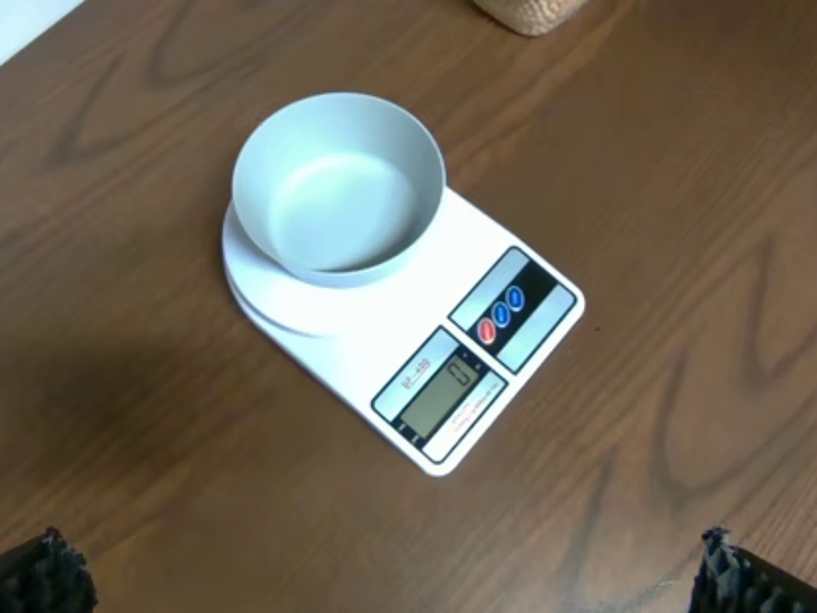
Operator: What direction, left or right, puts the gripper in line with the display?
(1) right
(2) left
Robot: (1) right
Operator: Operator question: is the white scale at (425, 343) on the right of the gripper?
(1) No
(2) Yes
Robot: (2) Yes
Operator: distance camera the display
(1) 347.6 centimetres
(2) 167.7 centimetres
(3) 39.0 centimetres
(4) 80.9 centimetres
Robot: (3) 39.0 centimetres
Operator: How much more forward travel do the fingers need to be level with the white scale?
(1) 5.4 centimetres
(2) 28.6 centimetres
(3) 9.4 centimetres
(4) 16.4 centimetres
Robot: (2) 28.6 centimetres
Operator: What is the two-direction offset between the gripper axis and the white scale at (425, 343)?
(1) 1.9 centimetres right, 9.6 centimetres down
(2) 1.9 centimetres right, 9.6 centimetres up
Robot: (1) 1.9 centimetres right, 9.6 centimetres down
